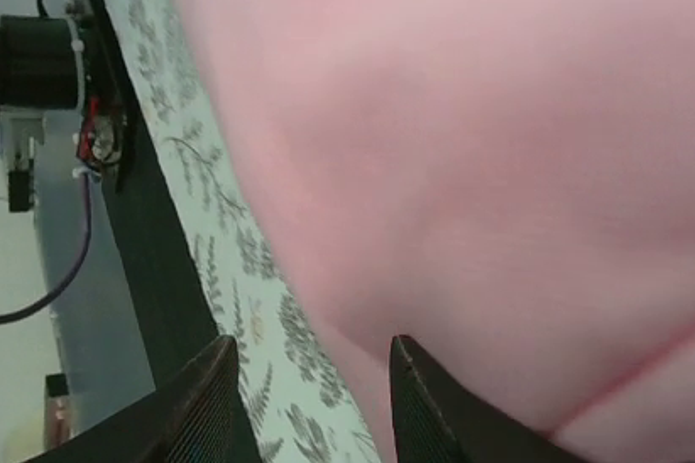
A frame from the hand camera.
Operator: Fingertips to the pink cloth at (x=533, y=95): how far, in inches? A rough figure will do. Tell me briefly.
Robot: Straight-line range from the fingertips to the pink cloth at (x=533, y=95): 3 inches.
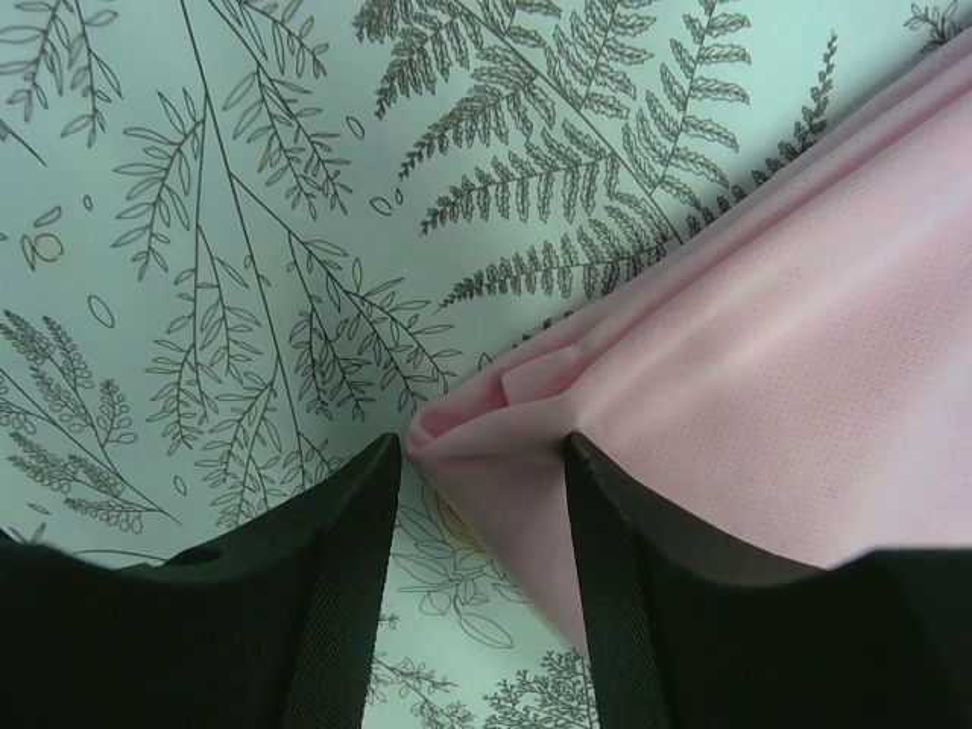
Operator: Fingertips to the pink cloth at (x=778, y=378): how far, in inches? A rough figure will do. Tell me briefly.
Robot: Straight-line range from the fingertips to the pink cloth at (x=778, y=378): 3 inches.
